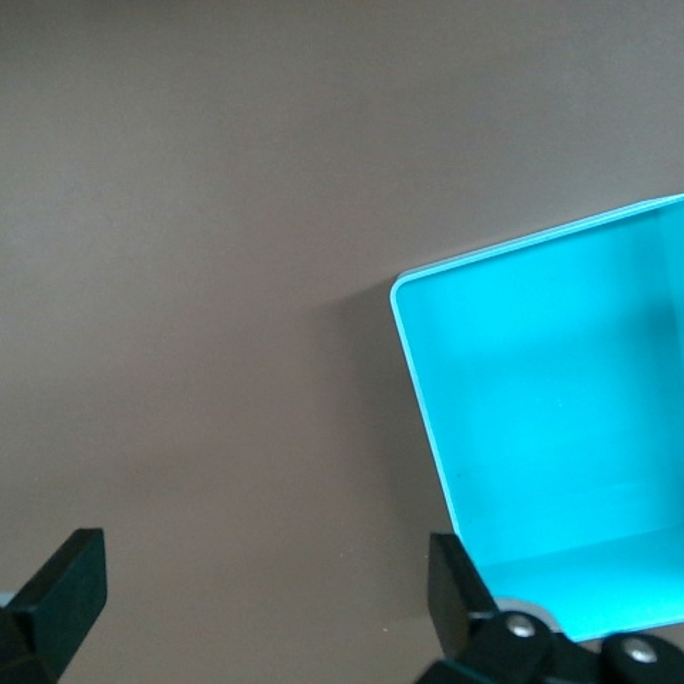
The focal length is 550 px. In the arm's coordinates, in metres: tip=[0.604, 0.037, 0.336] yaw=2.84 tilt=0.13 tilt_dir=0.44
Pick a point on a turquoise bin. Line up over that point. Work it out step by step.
Turquoise bin: at (584, 352)
Where the gripper would land: (329, 334)
Gap right in the picture ≈ 0.223 m
Gap up in the picture ≈ -0.017 m
Picture right, in the arm's axes = (cos(yaw), sin(yaw)) = (cos(2.84), sin(2.84)) = (-0.955, 0.297)
Picture up, in the arm's axes = (-sin(yaw), cos(yaw)) = (-0.297, -0.955)
Move = gap right * picture right + gap up * picture up = 0.223 * (-0.955, 0.297) + (-0.017) * (-0.297, -0.955) = (-0.208, 0.082) m
New position = tip + move = (0.604, 0.037) + (-0.208, 0.082) = (0.396, 0.119) m
Distance to move = sqrt((-0.208)^2 + 0.082^2) = 0.224 m
Already lined up (within 0.02 m)? 0.224 >= 0.02, so no
